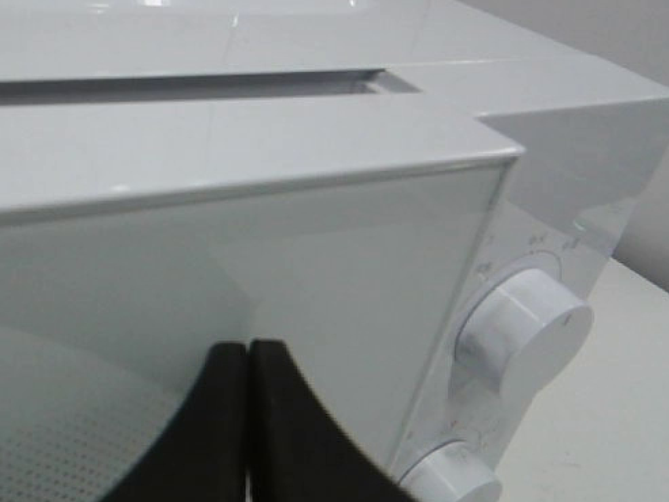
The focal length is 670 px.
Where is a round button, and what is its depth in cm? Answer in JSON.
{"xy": [525, 331], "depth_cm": 17.7}
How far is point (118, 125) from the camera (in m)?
0.109
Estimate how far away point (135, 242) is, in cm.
9.8
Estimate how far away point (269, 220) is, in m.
0.108
